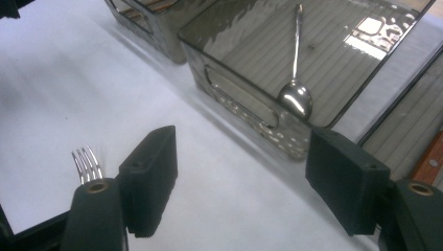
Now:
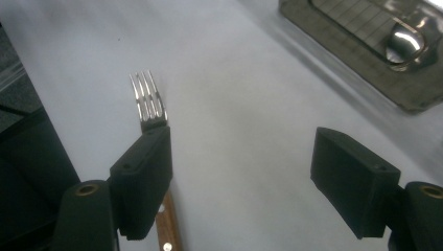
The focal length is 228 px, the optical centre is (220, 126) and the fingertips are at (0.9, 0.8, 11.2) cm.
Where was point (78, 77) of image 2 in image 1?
[28, 156]
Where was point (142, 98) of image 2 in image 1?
[85, 171]
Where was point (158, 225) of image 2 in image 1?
out of view
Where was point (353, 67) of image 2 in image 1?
[254, 127]
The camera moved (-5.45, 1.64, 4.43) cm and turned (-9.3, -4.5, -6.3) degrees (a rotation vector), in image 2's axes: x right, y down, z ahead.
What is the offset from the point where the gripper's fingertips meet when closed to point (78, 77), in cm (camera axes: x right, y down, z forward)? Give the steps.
Same point in image 1: (28, 156)
Lens distortion: small
With the camera's turn undone = (28, 156) rotated by (9.3, 4.5, 6.3) degrees = (57, 99)
Parallax in y = 99 - 77 = 22 px
Pixels from centre = 99 - 126 = -27 px
Depth = (focal length * move down - pixels from centre * move ahead) / parallax = (228 * 1.64 - (-27) * 4.43) / 22 = (373.92 - (-119.61)) / 22 = 493.53 / 22 = 22.4 cm
Right of the camera ≈ -14.1 cm
Down from the camera ≈ -4.8 cm
Offset = (right, down, depth) - fingertips = (-14.1, -4.8, 22.4) - (0.9, 0.8, 11.2) = (-15.0, -5.6, 11.2) cm
Would closing now pinch that exact spot? no
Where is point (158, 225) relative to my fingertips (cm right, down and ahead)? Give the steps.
Same point in image 1: out of view, so can't triangulate
Depth ≈ 16.1 cm
Right of the camera = (x - centre x) * depth / focal length = (158 - 220) * 16.1 / 228 = -4.4 cm
Down from the camera = (y - centre y) * depth / focal length = (225 - 126) * 16.1 / 228 = 7.0 cm
Offset = (right, down, depth) - fingertips = (-4.4, 7.0, 16.1) - (0.9, 0.8, 11.2) = (-5.3, 6.2, 4.9) cm
Would closing now pinch that exact spot? no
